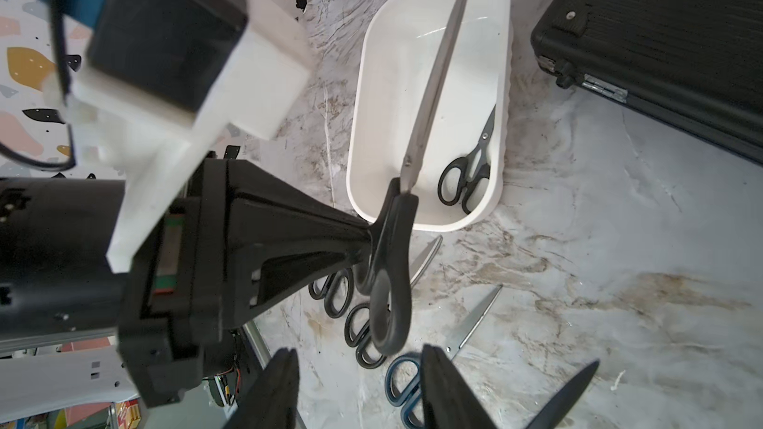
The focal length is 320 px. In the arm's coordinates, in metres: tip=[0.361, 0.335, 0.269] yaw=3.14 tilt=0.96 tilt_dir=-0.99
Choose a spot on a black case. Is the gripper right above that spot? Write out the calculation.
Black case: at (678, 23)
Where the gripper would land: (536, 312)
Gap right in the image: about 0.122 m
Gap up in the image: about 0.176 m
Image right, in the arm's axes = (cos(yaw), sin(yaw)) = (cos(3.14), sin(3.14)) = (-1.000, 0.002)
Image up, in the arm's axes = (-sin(yaw), cos(yaw)) = (-0.002, -1.000)
Move = gap right * image right + gap up * image up = 0.122 * (-1.000, 0.002) + 0.176 * (-0.002, -1.000) = (-0.122, -0.176) m
New position = tip + move = (0.361, 0.335) + (-0.122, -0.176) = (0.239, 0.159) m
Length of the move = sqrt((-0.122)^2 + (-0.176)^2) = 0.214 m
Lined up (within 0.02 m)? 0.214 >= 0.02, so no
